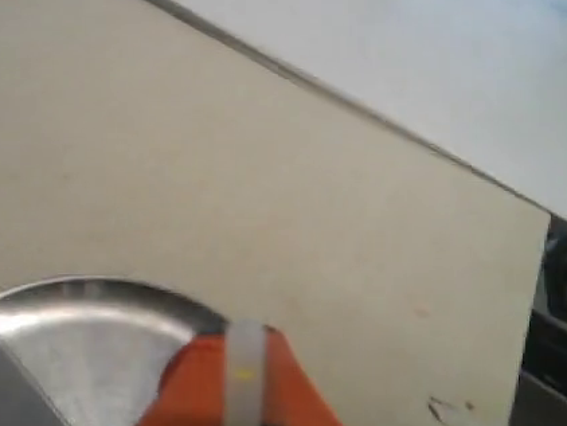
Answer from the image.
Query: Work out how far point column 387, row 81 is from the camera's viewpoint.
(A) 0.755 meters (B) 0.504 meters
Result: A
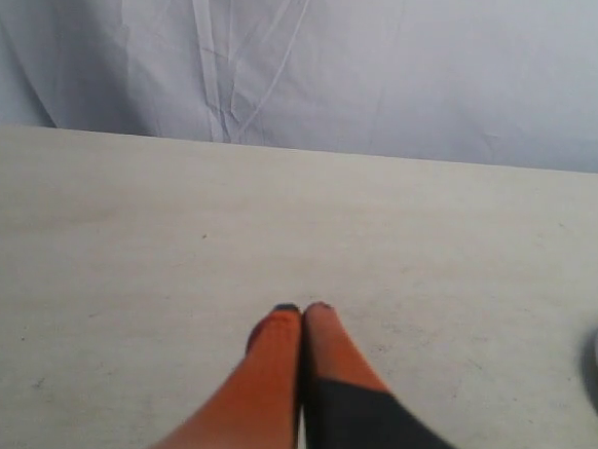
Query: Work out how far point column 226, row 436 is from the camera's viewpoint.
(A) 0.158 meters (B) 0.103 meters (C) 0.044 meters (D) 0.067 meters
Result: D
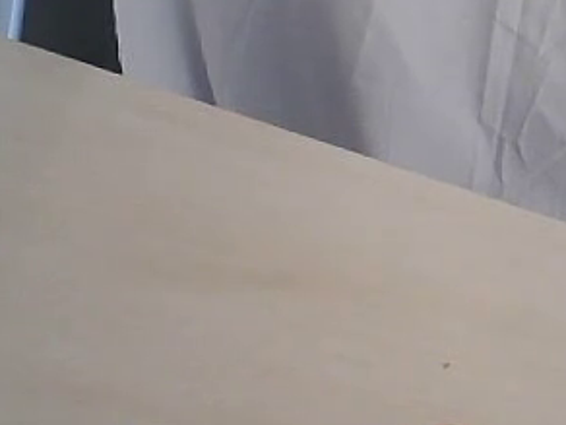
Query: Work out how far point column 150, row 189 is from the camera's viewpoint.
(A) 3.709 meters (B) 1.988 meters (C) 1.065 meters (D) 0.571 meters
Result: D
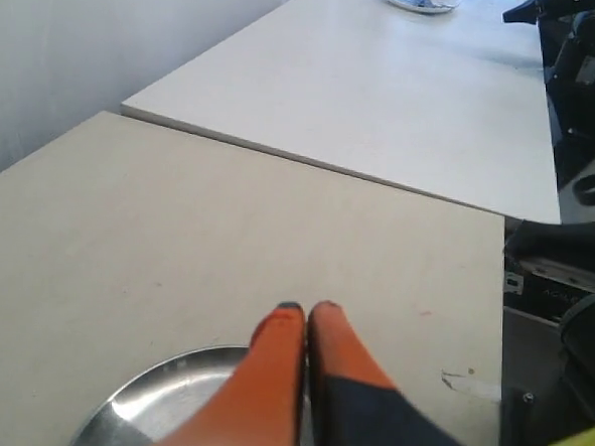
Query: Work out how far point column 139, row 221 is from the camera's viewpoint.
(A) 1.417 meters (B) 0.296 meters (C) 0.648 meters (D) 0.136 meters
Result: C
